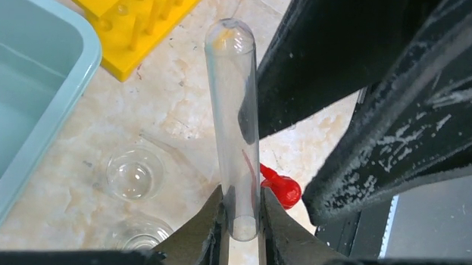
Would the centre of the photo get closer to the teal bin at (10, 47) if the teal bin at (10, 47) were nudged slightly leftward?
No.
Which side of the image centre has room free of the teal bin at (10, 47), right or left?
Right.
